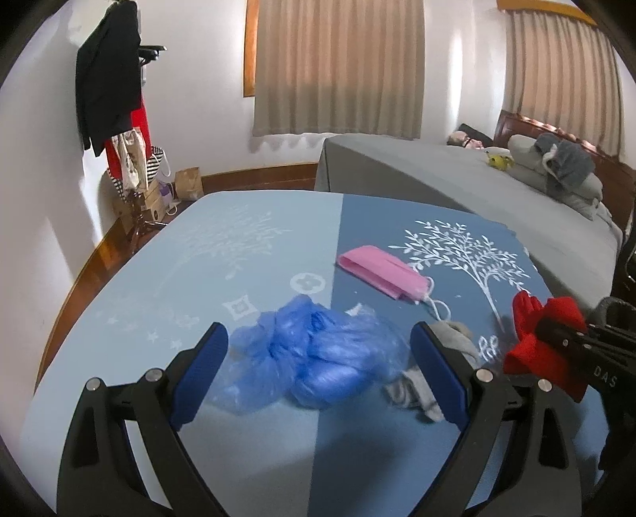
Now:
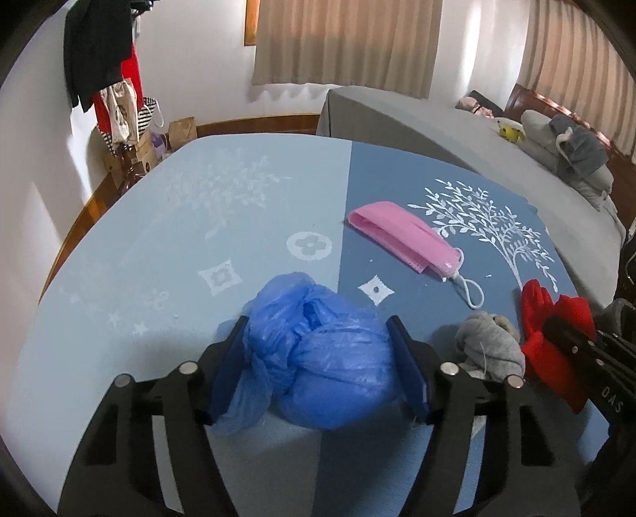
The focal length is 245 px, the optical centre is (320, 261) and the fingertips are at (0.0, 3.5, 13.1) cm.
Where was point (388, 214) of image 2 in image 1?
[371, 256]
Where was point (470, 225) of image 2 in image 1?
[444, 257]
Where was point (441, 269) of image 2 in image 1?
[413, 294]
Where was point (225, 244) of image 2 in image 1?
[239, 283]
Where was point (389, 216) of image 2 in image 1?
[371, 257]
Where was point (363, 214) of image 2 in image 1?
[350, 257]
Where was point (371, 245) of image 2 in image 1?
[356, 281]
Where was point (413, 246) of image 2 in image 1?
[390, 279]
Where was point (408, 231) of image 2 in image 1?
[386, 268]
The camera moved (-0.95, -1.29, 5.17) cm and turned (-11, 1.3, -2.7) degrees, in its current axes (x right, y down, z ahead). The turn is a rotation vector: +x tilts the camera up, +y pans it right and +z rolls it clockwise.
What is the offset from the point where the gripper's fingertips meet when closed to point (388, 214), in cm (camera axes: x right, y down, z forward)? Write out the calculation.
Match in image 1: (371, 256)
Lens distortion: too large to triangulate
Depth: about 18.6 cm
Right of the camera: about 5.4 cm
Down from the camera: about -3.7 cm
From the fingertips = (right, down, depth) - fingertips = (5.4, -3.7, 18.6) - (0.0, 3.5, 13.1) = (5.4, -7.2, 5.5) cm
Between the fingers? no
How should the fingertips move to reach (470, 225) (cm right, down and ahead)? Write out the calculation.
Match in image 1: (444, 257)
Lens distortion: too large to triangulate
Depth: about 22.3 cm
Right of the camera: about 15.9 cm
Down from the camera: about -3.8 cm
From the fingertips = (right, down, depth) - fingertips = (15.9, -3.8, 22.3) - (0.0, 3.5, 13.1) = (15.9, -7.3, 9.2) cm
Between the fingers? no
